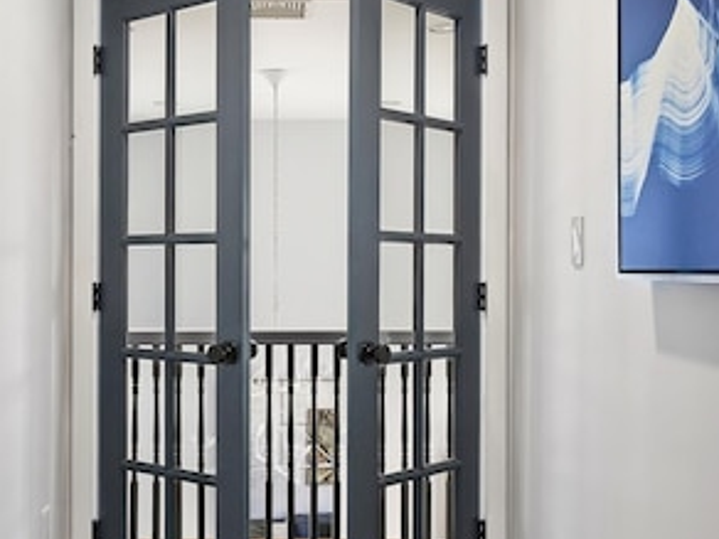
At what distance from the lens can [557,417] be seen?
8.48 feet

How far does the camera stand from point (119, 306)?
286 centimetres

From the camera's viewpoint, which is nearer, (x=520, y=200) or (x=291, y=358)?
(x=520, y=200)

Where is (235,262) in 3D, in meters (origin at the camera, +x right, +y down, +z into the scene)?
(-0.36, -0.02, 2.65)

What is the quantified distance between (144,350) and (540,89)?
1425mm

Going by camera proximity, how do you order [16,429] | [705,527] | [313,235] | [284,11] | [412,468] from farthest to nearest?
[313,235] > [284,11] > [412,468] > [16,429] > [705,527]

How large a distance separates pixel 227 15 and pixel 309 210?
5.47 metres

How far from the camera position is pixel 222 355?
2.66 m

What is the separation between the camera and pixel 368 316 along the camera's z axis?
2.68m

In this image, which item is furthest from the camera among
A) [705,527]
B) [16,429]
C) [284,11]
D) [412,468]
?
[284,11]

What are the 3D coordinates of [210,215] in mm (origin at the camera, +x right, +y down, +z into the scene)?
(-444, -160, 2707)

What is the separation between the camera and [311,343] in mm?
4217

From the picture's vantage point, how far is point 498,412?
9.95 feet

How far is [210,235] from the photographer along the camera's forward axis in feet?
8.84

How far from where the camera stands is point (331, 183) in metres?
8.13

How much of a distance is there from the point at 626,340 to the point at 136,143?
5.24ft

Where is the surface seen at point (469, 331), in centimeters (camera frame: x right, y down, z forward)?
(34, 20, 300)

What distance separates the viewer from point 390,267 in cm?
281

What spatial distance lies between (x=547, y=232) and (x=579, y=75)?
49 centimetres

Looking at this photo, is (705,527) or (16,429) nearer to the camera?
(705,527)

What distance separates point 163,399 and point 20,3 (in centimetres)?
121

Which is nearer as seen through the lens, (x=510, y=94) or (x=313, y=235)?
(x=510, y=94)

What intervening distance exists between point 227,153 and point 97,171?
50 centimetres
